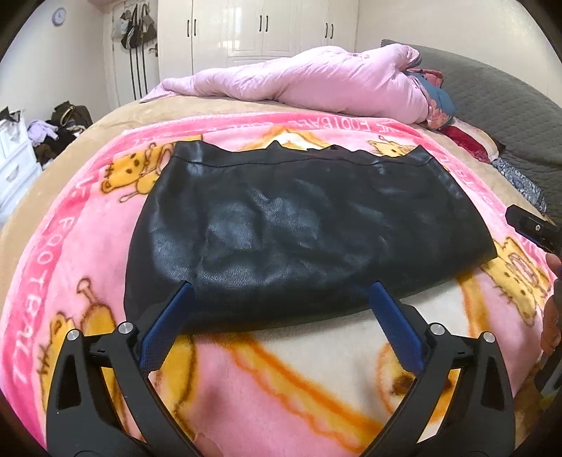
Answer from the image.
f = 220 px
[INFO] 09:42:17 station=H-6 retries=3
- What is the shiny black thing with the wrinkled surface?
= It looks like a black leather garment, possibly a skirt, laid out flat.
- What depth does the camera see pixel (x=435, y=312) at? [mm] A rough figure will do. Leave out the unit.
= 167
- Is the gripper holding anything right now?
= No, the gripper isn't holding anything.
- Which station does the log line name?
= The log line names station H-6.
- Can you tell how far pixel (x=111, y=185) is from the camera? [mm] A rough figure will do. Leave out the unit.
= 297
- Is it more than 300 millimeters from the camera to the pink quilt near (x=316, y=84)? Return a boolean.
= true
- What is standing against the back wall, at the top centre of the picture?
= A white wardrobe
